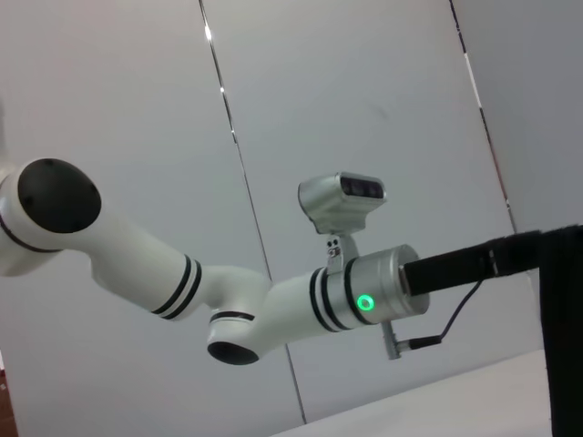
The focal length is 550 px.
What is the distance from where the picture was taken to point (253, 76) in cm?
87.2

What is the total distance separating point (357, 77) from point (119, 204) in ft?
1.386

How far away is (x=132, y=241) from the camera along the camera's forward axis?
461mm

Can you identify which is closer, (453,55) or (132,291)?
(132,291)

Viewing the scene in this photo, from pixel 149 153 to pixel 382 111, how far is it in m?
0.372

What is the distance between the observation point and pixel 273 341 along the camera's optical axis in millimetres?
500

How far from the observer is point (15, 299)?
2.640 feet

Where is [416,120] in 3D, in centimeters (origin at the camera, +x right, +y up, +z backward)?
(19.3, 16.1, -89.9)

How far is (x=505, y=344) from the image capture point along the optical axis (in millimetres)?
890

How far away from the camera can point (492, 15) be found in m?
0.846

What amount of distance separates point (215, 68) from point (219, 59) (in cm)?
1.6

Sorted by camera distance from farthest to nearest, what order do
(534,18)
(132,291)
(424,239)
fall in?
(424,239)
(534,18)
(132,291)

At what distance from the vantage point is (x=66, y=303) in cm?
81.3

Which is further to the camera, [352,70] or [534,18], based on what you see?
[352,70]

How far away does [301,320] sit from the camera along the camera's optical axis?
0.482 m

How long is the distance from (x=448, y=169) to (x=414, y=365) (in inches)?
12.52

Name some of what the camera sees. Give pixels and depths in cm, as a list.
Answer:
- grey panelled wall [364,91]: 89.2 cm

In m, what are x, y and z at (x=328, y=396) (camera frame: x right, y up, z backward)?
(0.047, -0.272, -0.853)
